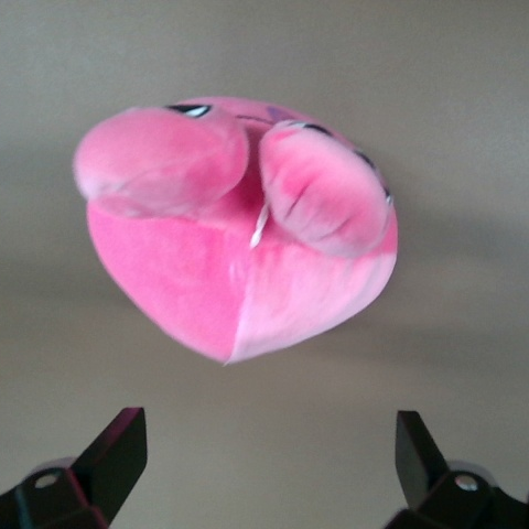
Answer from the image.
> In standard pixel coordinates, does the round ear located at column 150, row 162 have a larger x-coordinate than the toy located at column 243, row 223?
no
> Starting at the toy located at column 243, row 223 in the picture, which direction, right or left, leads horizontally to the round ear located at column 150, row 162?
left
